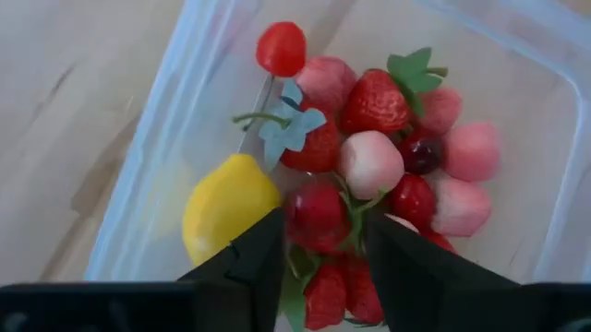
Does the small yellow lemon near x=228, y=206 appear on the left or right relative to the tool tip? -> left
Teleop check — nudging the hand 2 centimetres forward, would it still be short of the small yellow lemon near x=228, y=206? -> no
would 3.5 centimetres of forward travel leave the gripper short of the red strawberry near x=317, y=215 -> no
